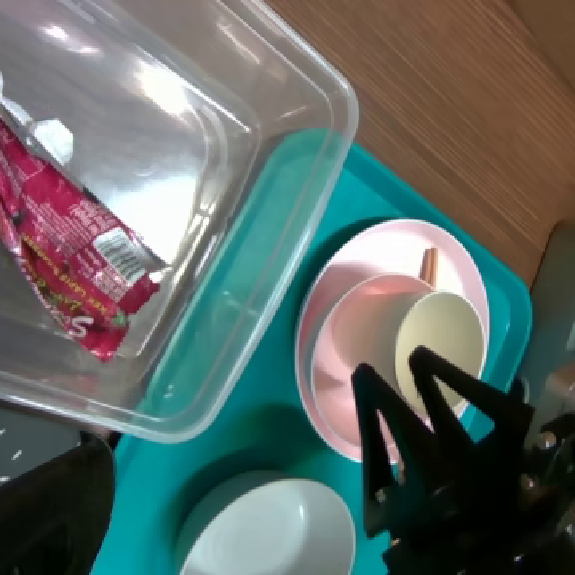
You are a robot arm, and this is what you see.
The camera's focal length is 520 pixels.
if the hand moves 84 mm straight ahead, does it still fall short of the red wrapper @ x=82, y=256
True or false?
True.
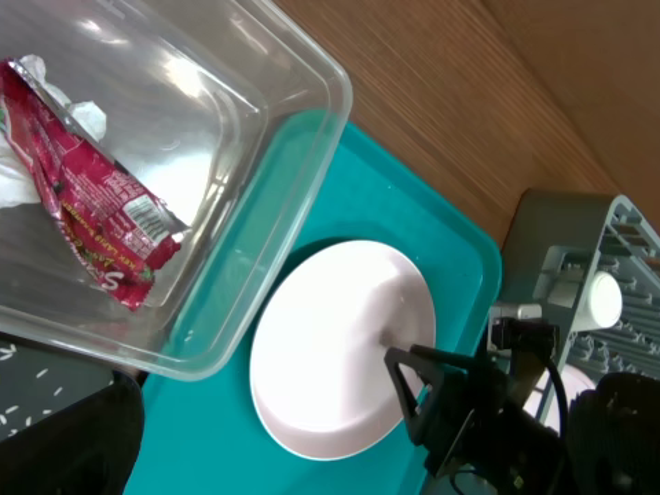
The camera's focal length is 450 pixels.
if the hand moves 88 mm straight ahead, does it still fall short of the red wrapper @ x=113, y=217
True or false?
True.
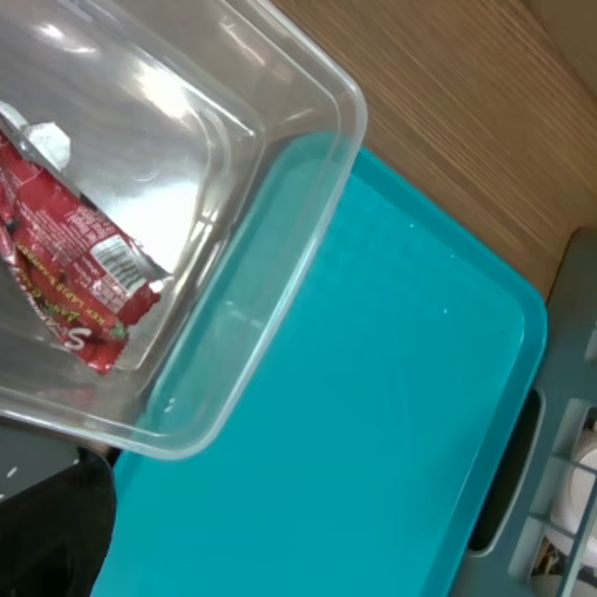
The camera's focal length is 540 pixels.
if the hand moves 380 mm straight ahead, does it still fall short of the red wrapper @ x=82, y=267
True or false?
False.
